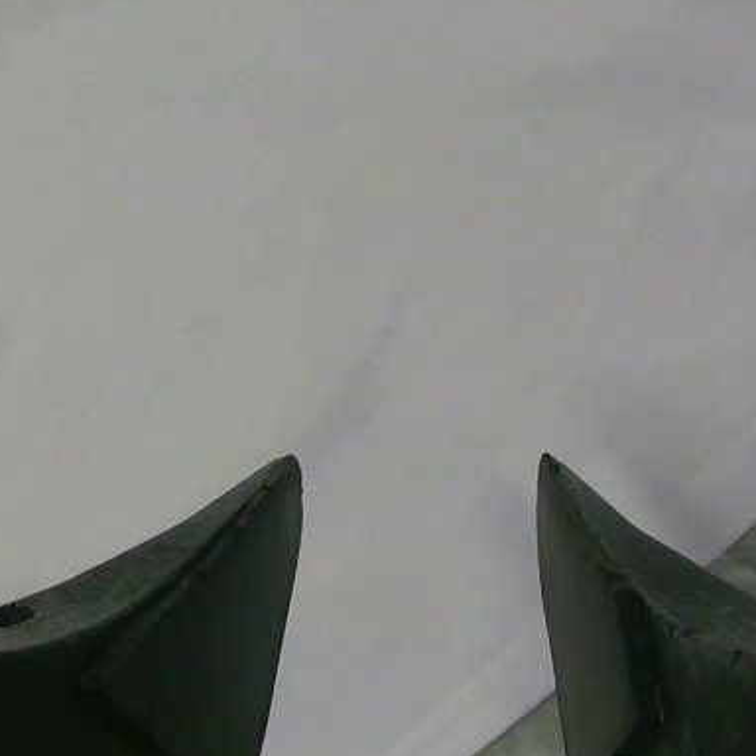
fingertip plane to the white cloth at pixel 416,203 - 10.4 cm
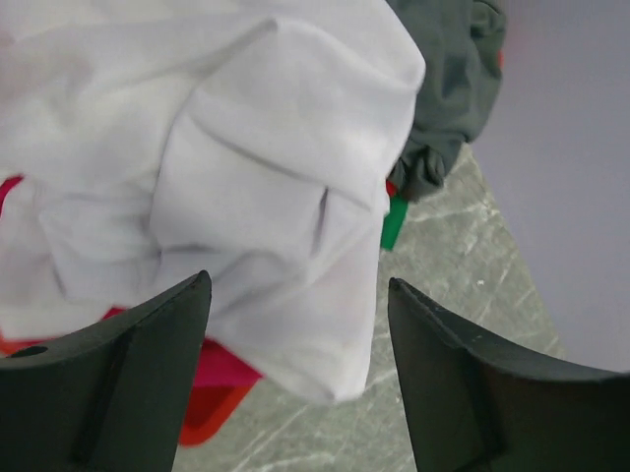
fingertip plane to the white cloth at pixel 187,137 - 7.8 cm
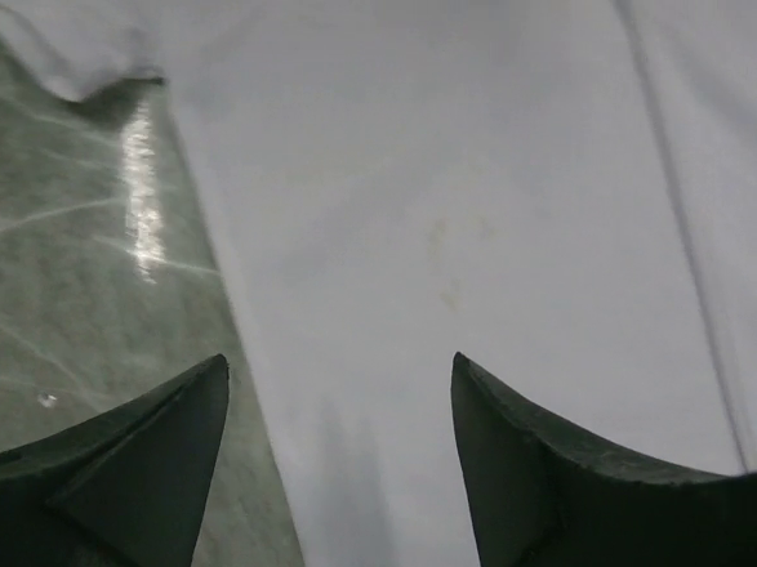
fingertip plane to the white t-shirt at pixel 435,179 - 14.5 cm
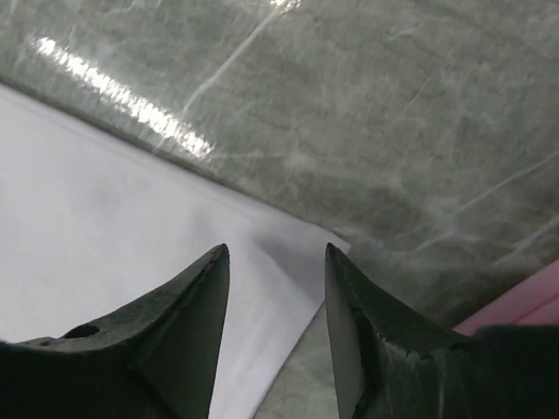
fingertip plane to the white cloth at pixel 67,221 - 2.9 cm
